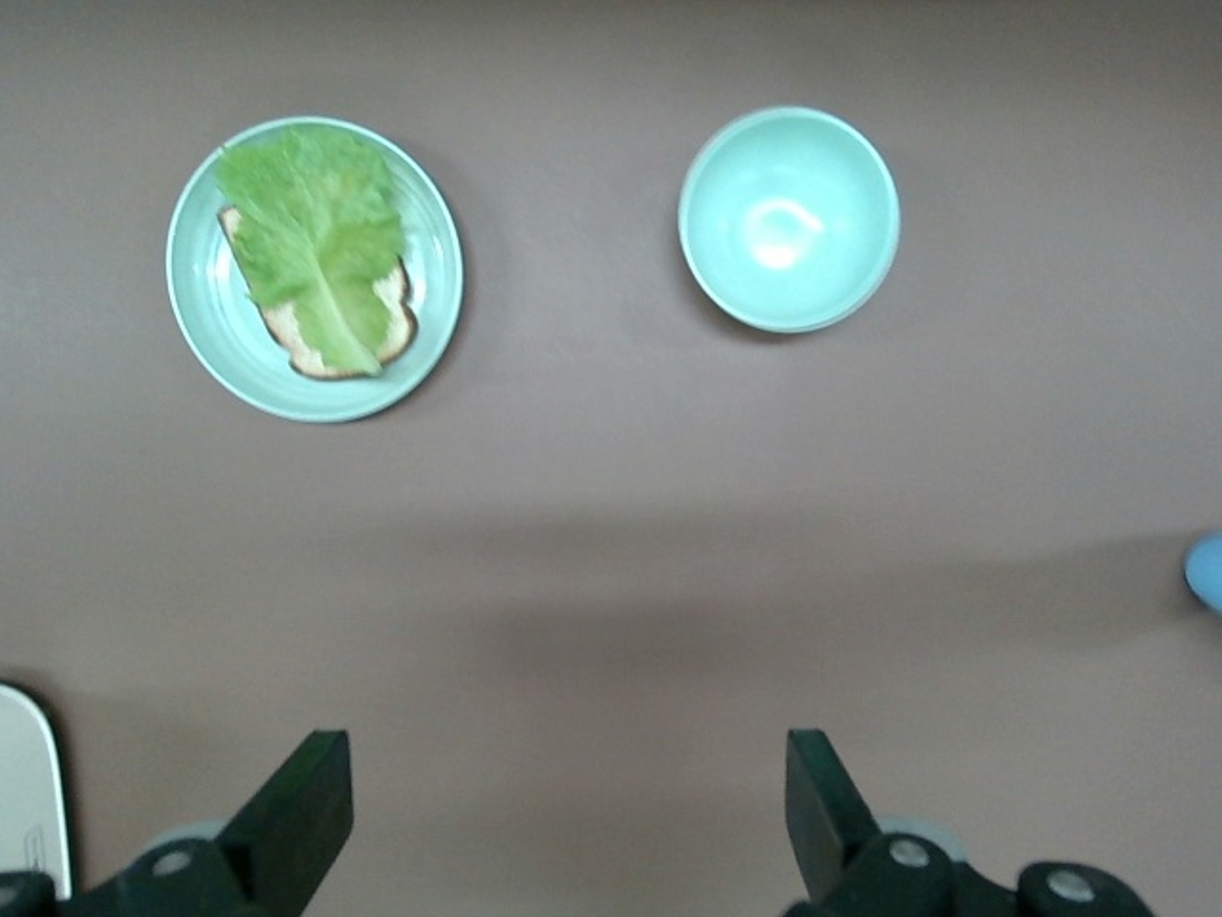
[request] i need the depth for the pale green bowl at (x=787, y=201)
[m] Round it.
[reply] It's about 0.50 meters away.
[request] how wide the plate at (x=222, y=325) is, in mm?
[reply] That'd be about 200 millimeters.
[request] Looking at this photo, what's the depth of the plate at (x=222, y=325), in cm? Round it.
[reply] It's about 51 centimeters away.
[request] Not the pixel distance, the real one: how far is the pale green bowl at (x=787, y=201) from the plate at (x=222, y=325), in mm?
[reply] Close to 400 millimeters.
